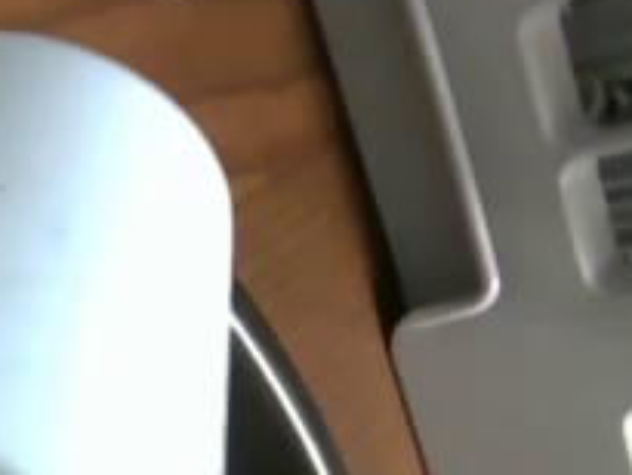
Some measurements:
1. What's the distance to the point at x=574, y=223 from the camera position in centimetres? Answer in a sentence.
The camera sees the point at x=574, y=223 at a depth of 27.8 cm.
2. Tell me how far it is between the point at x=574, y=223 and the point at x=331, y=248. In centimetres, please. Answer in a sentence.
distance from the point at x=574, y=223 to the point at x=331, y=248 is roughly 6.2 cm
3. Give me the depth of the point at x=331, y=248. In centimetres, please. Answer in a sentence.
The estimated depth of the point at x=331, y=248 from the camera is 29.1 cm.
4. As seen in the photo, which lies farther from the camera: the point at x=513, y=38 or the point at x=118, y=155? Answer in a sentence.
Ranking the point at x=513, y=38 and the point at x=118, y=155 by depth, the farther comes out as the point at x=513, y=38.
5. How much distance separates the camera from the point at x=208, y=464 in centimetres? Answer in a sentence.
Measured from the camera, the point at x=208, y=464 is 10.7 cm away.
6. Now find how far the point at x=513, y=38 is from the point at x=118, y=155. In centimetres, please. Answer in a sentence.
The point at x=118, y=155 and the point at x=513, y=38 sit about 16.8 cm from each other.
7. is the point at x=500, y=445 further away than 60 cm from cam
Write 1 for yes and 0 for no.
0
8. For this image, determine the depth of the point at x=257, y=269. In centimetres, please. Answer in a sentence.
Along the camera's viewing axis, the point at x=257, y=269 is 25.6 cm out.
